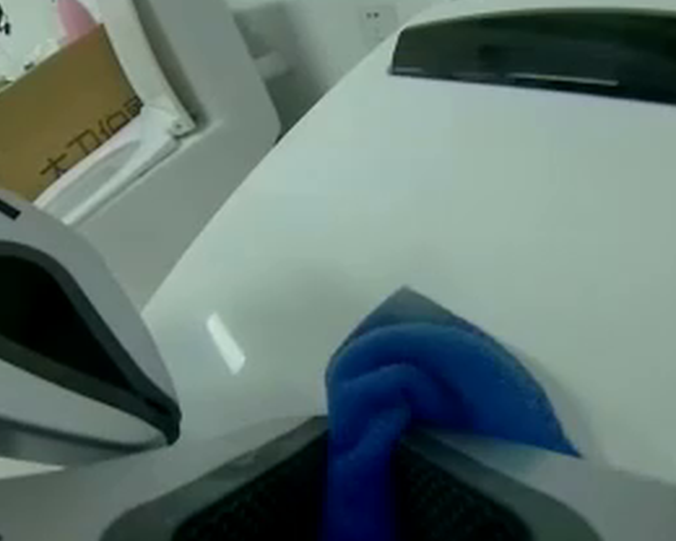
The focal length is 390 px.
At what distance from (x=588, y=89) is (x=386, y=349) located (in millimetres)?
161

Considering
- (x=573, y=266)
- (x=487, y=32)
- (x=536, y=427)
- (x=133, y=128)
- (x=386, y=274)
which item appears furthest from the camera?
(x=133, y=128)

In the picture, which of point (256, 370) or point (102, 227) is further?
point (102, 227)

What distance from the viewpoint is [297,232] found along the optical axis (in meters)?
0.201

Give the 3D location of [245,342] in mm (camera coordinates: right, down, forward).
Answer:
(-42, 32, 176)

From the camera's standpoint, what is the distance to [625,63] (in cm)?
14.4

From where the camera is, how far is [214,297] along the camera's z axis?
204mm

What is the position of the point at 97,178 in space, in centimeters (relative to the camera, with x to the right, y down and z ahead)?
(-57.4, -20.8, 84.7)

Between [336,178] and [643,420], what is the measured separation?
0.578 feet

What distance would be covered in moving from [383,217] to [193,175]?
0.608 metres

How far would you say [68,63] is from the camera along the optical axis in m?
0.757

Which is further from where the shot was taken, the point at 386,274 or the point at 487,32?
the point at 487,32

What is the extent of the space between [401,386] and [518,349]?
45 mm

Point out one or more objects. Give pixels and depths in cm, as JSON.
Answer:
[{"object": "blue cloth", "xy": [406, 381], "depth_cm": 10.3}]

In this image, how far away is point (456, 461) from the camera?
8.0cm

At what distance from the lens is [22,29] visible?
2823 mm

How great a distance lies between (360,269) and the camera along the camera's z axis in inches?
6.63

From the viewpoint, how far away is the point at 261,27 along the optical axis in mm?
792
